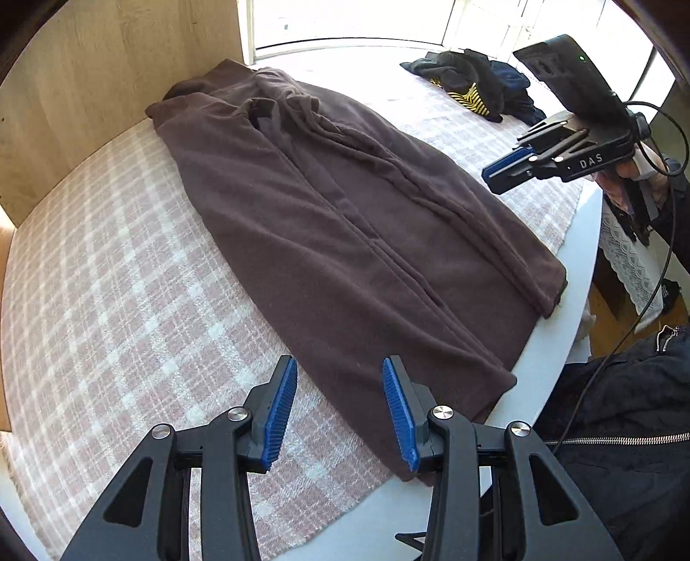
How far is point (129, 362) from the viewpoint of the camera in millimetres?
156

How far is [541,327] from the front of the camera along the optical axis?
0.211 m

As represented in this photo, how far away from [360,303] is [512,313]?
0.147 meters

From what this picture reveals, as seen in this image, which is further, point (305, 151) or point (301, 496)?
point (305, 151)

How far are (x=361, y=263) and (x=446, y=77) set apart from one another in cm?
53.5

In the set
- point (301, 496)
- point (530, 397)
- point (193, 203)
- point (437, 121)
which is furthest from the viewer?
point (437, 121)

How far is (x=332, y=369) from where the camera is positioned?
17.0 cm

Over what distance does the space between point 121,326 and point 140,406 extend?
0.073m

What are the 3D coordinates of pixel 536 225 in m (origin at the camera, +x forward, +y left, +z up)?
(0.282, -0.254, 0.076)

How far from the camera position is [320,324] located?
0.182 metres

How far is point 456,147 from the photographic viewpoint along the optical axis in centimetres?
33.6

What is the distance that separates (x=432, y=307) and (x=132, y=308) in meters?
0.253

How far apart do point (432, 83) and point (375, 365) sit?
64.2 cm

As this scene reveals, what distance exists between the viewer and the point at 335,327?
18.1cm

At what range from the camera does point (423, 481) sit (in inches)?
5.65

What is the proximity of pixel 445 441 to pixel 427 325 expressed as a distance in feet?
0.410

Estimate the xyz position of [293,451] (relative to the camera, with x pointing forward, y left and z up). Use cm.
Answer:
(14.7, 3.4, -11.3)

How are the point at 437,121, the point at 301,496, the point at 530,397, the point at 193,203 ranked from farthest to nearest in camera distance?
the point at 437,121 > the point at 193,203 > the point at 530,397 > the point at 301,496

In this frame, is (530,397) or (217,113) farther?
(217,113)

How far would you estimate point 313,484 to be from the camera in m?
0.138

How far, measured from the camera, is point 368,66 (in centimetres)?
49.2

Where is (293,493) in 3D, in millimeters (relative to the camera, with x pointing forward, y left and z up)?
(132, 34, -141)
